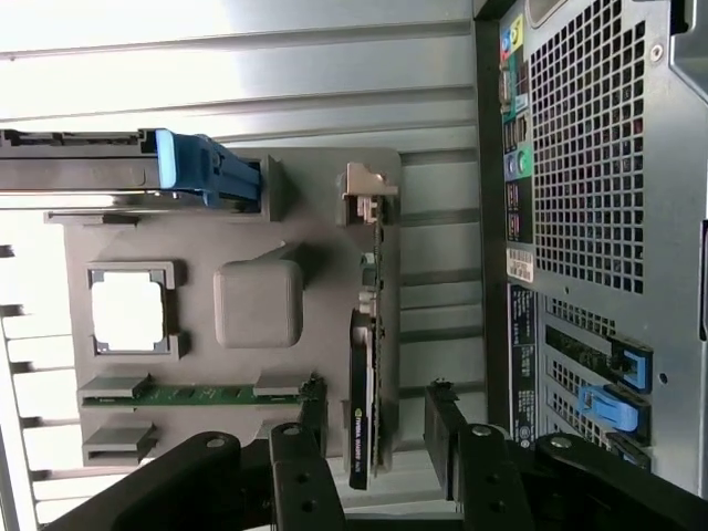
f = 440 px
Weighing the gpu located at <370, 333> against the point at <246, 147> for camera distance, the nearer is the gpu located at <370, 333>.
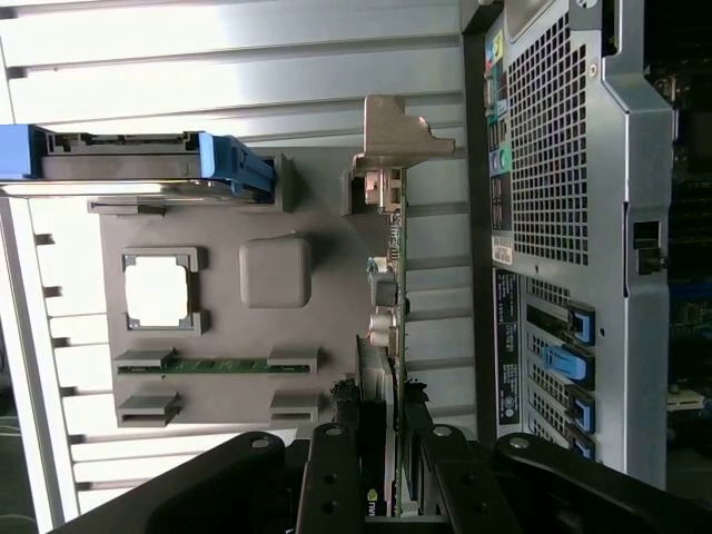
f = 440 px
Weighing the memory stick located at <217, 363> against the point at <507, 76> for camera distance, the nearer is the point at <507, 76>.
